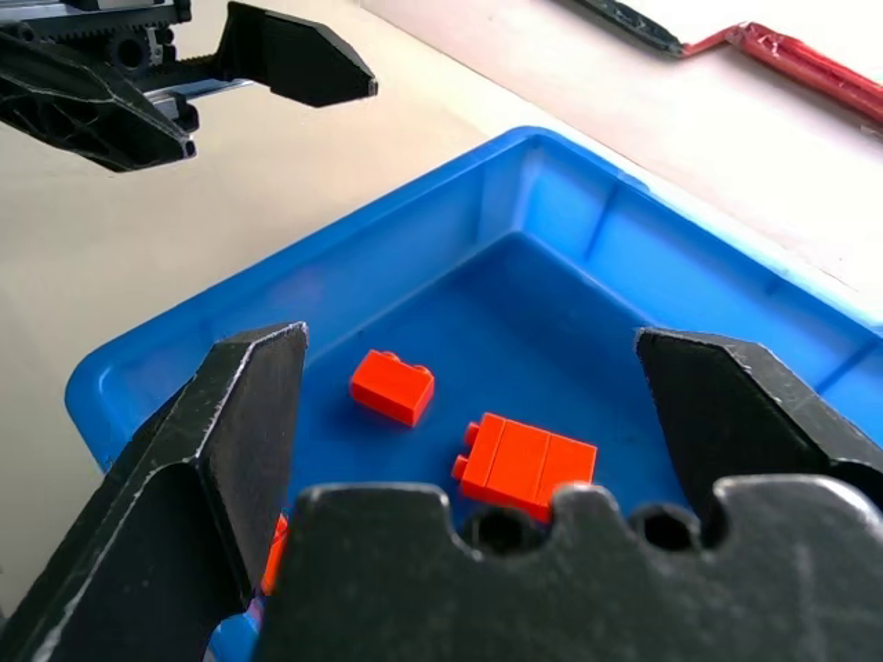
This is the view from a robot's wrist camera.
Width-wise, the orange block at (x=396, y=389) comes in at 0.9 in.
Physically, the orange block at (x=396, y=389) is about 1.3 in in length.
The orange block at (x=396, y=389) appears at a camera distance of 9.0 in.
